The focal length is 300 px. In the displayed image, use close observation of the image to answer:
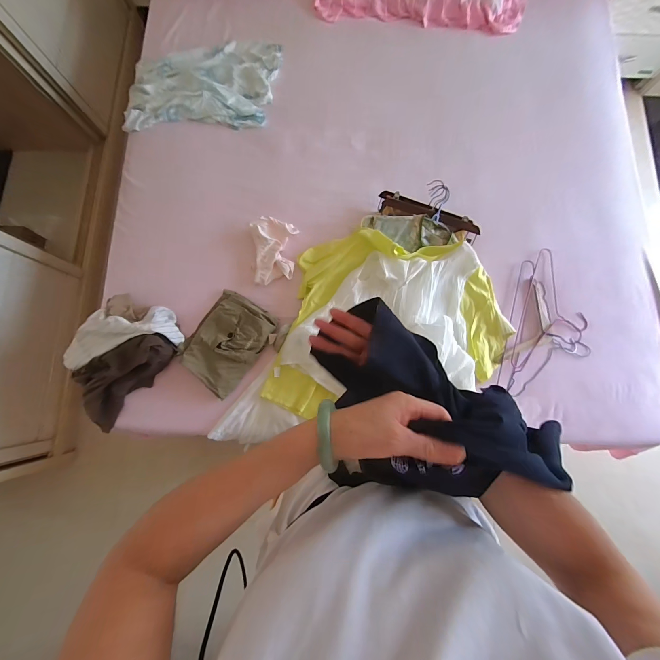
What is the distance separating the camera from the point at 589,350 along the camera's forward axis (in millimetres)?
912

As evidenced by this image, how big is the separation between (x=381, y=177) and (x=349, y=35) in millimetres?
639

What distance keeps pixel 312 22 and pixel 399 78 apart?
38.7cm

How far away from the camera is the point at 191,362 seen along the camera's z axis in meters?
0.875

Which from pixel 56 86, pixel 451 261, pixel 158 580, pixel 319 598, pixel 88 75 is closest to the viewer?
pixel 319 598

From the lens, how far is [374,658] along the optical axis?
0.564 feet

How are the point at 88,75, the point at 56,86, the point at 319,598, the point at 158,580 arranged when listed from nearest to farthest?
1. the point at 319,598
2. the point at 158,580
3. the point at 56,86
4. the point at 88,75

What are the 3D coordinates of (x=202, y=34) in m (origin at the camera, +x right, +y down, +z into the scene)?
(-0.496, -1.147, 1.164)

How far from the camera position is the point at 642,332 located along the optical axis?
3.037ft

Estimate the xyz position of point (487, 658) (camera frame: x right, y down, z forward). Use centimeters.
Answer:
(9.0, 18.8, 17.2)

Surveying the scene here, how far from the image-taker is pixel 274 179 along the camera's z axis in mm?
1027

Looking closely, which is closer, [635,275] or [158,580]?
[158,580]

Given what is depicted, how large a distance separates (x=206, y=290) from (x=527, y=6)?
158.9 centimetres

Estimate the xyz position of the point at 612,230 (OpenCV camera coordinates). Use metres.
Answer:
(0.915, -0.322, 0.972)

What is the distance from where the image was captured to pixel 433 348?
396 mm

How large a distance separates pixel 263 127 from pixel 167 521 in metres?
1.180

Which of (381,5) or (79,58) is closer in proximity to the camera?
(381,5)

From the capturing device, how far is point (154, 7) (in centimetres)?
116.3

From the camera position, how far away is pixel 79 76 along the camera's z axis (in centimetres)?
130.6

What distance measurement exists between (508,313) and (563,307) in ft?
0.615

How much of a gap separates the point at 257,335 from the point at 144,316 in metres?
0.340

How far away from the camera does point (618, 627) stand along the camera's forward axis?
23.0 cm

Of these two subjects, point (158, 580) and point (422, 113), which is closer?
point (158, 580)
